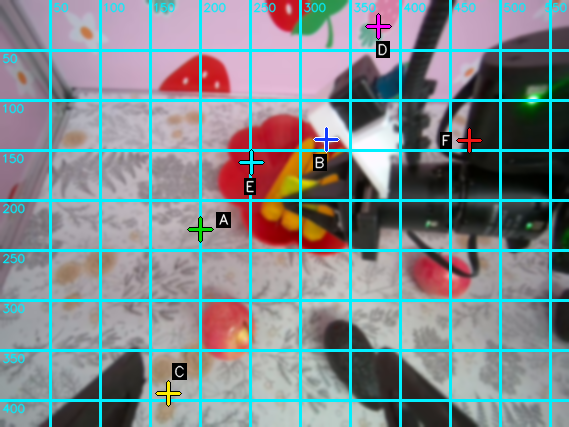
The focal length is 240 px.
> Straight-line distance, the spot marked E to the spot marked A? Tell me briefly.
Somewhere around 13.8 cm.
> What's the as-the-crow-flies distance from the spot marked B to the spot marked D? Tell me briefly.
About 47.3 cm apart.
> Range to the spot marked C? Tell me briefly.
25.2 cm.
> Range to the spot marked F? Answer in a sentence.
I'd say 17.1 cm.
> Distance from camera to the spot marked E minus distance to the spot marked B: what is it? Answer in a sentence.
The spot marked E is farther by 23.0 cm.
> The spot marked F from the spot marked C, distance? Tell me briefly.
Around 35.4 cm.
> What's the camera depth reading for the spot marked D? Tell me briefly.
Estimated at 51.6 cm.
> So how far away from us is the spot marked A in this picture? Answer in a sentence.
That's 35.8 cm.
